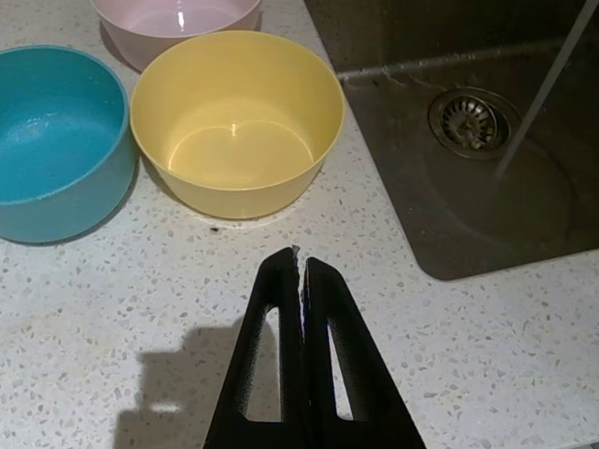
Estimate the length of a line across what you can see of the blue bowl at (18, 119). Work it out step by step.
Real size ≈ 11.7 cm
Endpoints: (6, 50), (42, 244)
Apparent size = √((42 − 6)² + (244 − 50)²) = 197 px
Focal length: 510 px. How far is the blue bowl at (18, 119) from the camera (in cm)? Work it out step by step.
Distance = focal length × real size ÷ apparent size = 510 × 11.7 ÷ 197 = 30.3 cm
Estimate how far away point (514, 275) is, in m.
0.298
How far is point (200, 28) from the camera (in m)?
0.394
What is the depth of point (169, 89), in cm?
31.7
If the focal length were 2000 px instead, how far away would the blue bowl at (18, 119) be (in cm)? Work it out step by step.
Distance = focal length × real size ÷ apparent size = 2000 × 11.7 ÷ 197 = 118.8 cm
